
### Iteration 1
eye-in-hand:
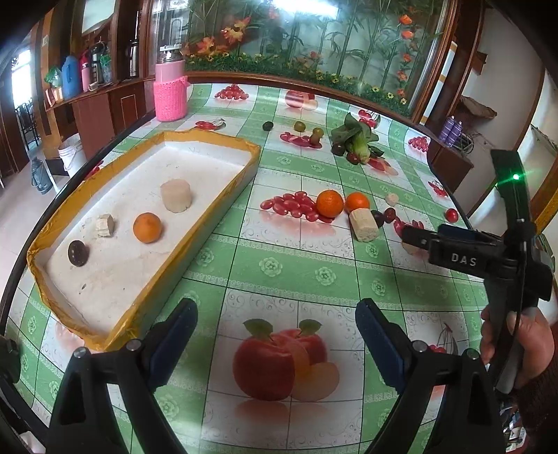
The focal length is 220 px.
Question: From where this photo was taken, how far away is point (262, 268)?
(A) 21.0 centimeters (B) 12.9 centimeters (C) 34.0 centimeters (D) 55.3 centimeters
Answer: A

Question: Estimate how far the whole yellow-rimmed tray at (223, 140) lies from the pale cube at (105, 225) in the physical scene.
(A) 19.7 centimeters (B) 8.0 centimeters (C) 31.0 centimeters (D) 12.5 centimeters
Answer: A

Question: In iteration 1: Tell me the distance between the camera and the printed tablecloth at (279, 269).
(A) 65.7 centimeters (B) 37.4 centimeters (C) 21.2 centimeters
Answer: C


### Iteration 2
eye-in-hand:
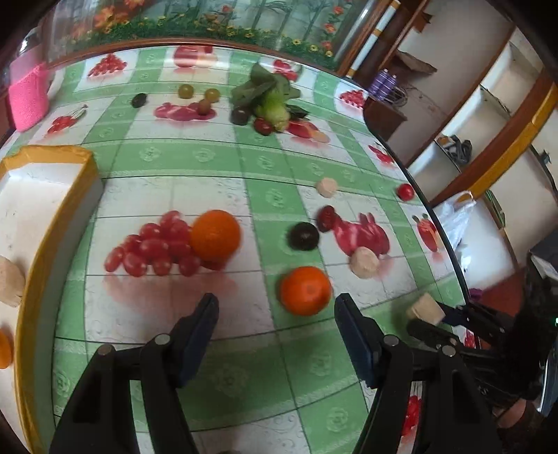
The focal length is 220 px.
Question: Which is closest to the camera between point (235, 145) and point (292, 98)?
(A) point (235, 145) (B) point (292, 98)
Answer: A

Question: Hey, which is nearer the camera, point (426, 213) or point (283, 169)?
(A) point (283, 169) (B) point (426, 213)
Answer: A

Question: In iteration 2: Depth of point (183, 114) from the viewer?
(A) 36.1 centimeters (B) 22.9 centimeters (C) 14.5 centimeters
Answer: B


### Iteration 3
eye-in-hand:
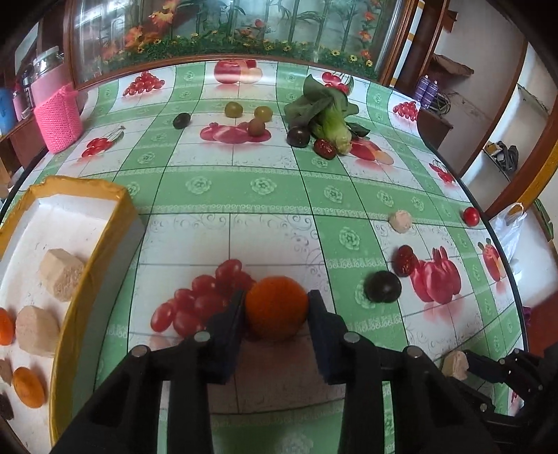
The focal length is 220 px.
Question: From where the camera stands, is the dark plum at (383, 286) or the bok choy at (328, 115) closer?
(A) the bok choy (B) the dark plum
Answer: B

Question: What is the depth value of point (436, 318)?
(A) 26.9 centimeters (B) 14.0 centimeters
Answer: B

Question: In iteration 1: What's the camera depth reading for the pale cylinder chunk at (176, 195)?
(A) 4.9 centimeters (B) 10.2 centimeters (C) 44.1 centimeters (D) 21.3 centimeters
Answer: D


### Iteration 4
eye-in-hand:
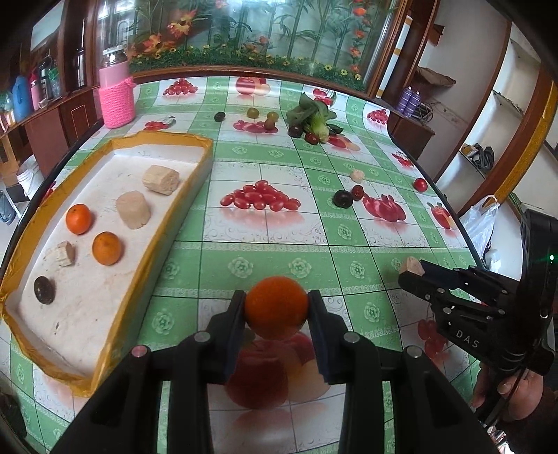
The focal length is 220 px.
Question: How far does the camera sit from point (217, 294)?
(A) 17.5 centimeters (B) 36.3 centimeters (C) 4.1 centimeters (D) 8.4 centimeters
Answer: A

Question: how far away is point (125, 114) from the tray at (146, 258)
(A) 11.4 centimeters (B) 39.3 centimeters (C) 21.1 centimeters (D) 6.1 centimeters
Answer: B

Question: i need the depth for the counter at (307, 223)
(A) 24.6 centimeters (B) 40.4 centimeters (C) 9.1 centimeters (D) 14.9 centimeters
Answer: A

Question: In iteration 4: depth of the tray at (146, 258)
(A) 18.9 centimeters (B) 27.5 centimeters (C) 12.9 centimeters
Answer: C

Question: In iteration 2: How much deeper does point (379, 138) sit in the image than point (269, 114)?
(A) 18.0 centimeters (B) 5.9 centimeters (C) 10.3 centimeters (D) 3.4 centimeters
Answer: A

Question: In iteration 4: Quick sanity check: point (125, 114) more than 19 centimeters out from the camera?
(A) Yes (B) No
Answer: A

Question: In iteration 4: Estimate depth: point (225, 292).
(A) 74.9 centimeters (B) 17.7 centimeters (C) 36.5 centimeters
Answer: B

